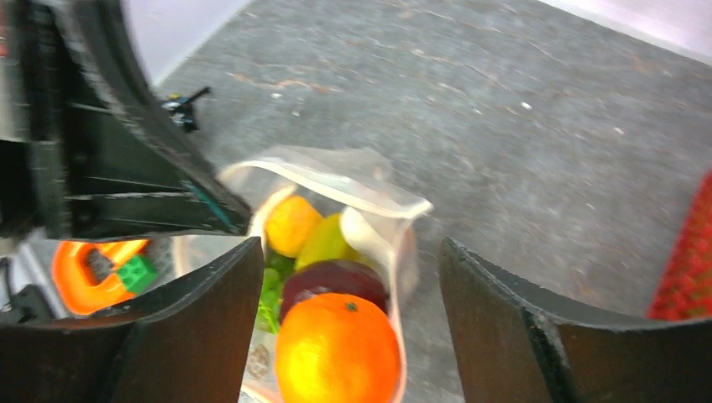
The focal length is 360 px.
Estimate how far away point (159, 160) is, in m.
0.162
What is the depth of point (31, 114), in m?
0.123
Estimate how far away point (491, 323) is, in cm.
9.1
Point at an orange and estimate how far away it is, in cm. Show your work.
Location: (337, 354)
Opposite edges: (276, 348), (398, 348)
Size in the image = 398 - 276 = 122 px
Physical size ~ 6.9 cm
Depth = focal length * physical size / size in the image = 360 * 6.9 / 122 = 20.4 cm
